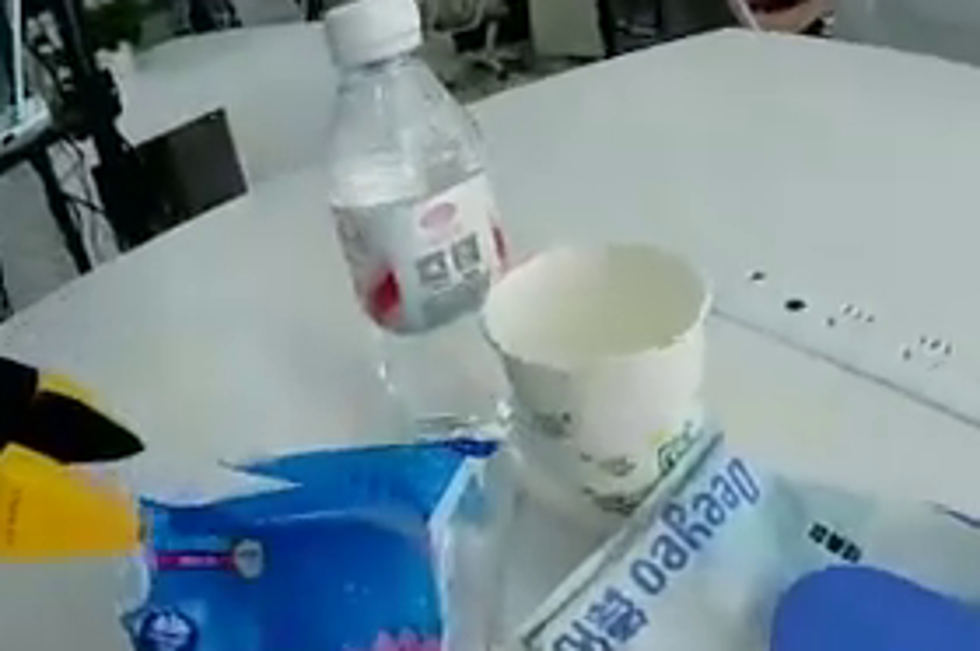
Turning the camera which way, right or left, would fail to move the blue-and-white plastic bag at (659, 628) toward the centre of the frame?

Left

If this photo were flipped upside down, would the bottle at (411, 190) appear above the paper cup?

No

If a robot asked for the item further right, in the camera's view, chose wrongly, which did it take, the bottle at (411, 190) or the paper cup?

The bottle

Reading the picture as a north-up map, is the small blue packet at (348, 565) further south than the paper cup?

Yes

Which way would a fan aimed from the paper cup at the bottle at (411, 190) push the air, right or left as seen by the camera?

Left

